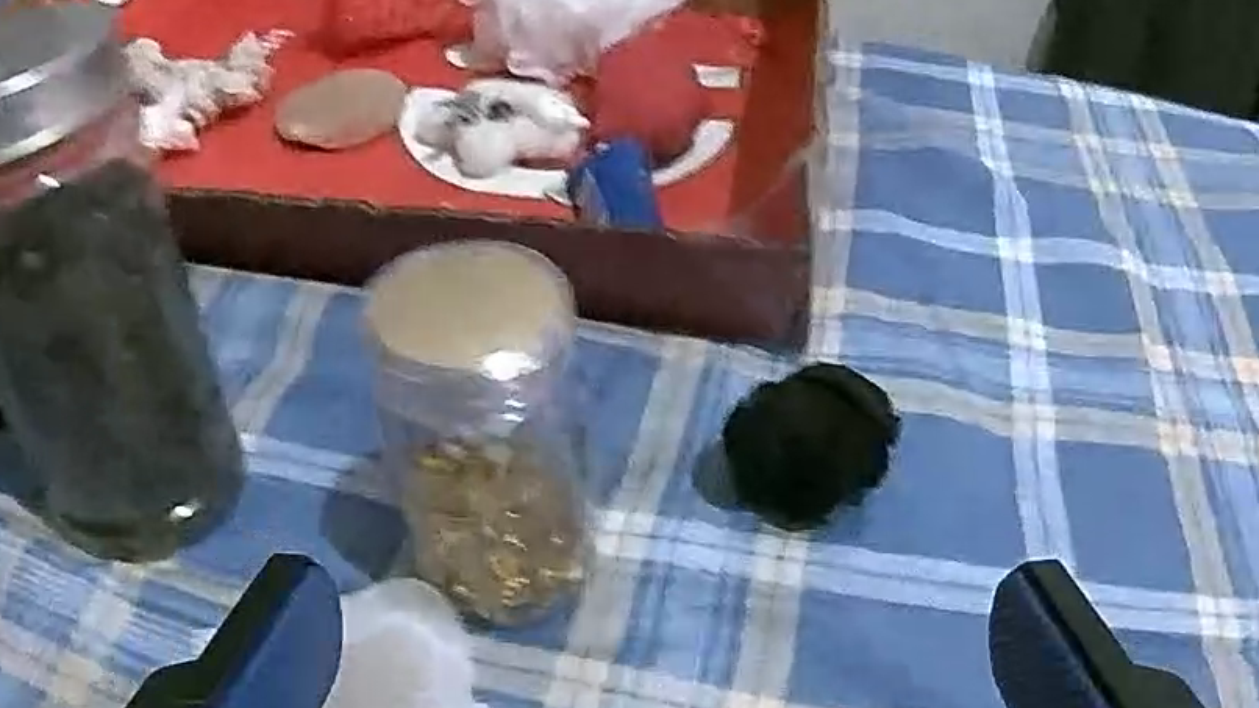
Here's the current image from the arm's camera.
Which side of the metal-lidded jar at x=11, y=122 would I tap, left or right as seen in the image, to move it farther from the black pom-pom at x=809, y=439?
Right
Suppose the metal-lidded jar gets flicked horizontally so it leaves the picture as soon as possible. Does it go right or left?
Left
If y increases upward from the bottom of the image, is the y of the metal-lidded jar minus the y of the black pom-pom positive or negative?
Positive
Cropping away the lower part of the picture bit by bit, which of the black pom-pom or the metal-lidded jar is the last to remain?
The metal-lidded jar
